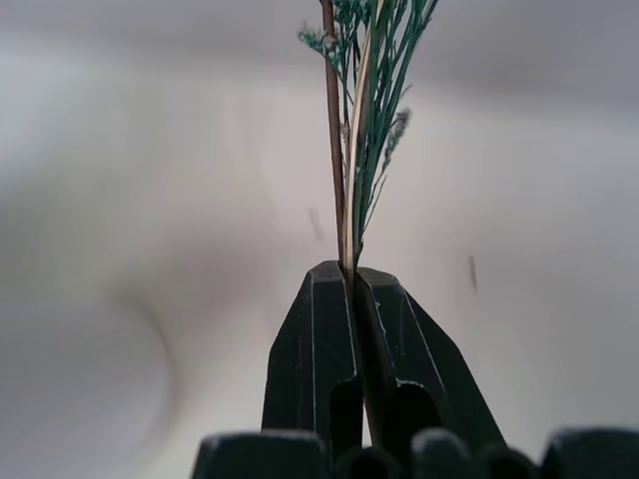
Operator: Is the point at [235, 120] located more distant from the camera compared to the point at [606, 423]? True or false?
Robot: True
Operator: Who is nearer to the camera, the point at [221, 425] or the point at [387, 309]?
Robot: point at [387, 309]
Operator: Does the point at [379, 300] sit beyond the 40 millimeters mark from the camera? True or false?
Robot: True
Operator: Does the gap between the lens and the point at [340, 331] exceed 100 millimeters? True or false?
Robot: False
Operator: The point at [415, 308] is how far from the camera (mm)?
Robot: 73
